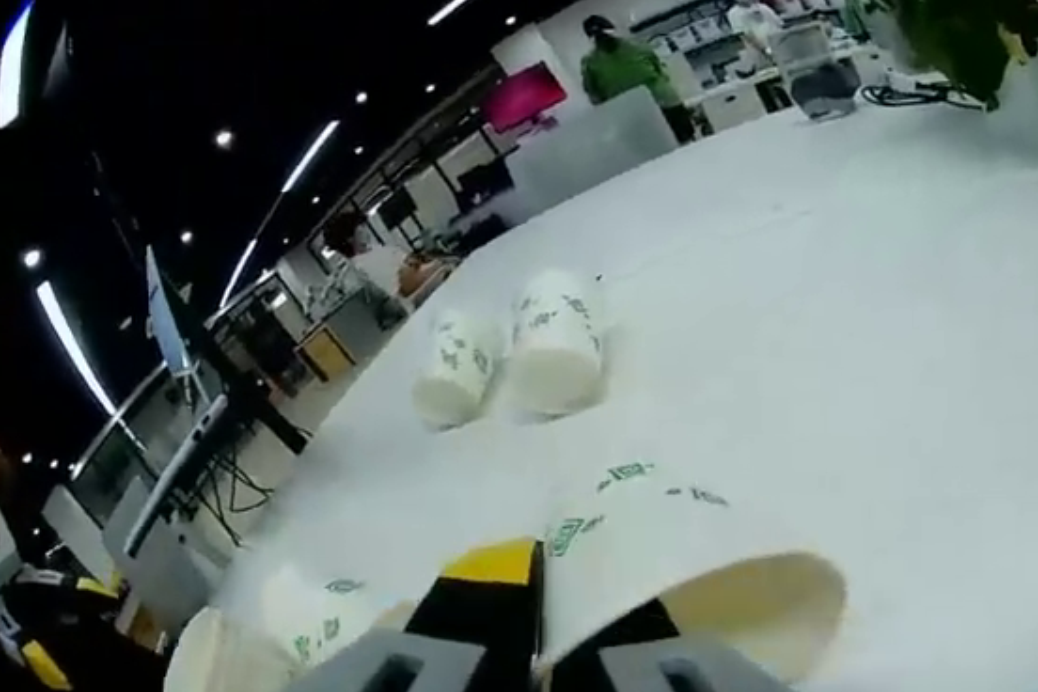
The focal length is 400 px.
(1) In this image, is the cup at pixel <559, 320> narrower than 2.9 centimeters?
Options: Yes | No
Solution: No
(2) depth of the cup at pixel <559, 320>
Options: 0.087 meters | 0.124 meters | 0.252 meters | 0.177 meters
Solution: 0.252 meters
